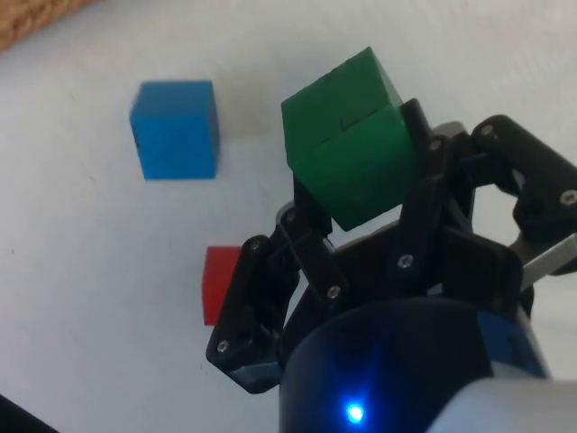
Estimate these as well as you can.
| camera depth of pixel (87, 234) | 471 mm. |
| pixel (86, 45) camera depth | 368 mm. |
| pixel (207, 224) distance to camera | 466 mm. |
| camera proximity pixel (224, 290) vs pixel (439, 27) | Pixel (439, 27). |
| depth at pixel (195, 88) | 375 mm. |
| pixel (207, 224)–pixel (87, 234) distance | 103 mm. |
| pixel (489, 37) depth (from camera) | 370 mm. |
